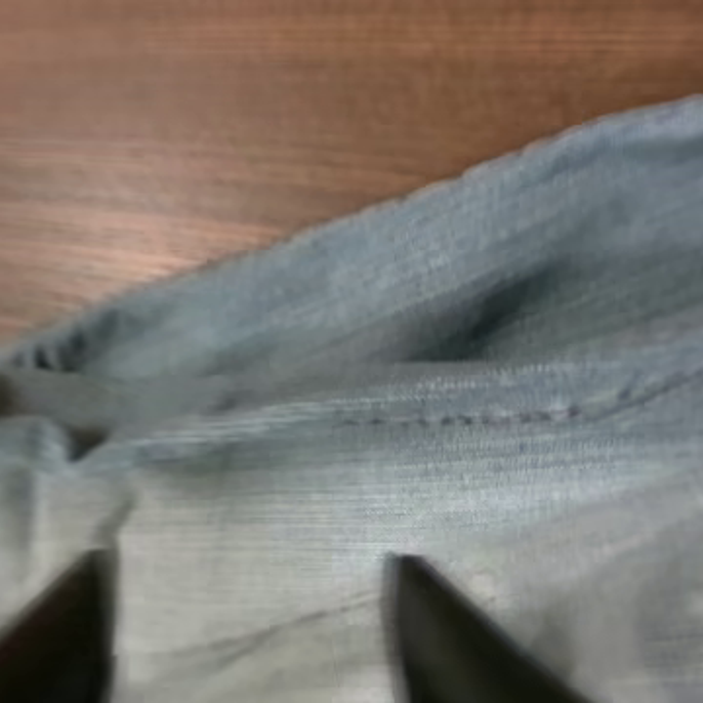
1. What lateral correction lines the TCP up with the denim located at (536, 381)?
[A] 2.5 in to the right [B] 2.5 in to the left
[A]
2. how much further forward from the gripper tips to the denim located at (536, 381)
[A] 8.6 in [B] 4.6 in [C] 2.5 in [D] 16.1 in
[C]
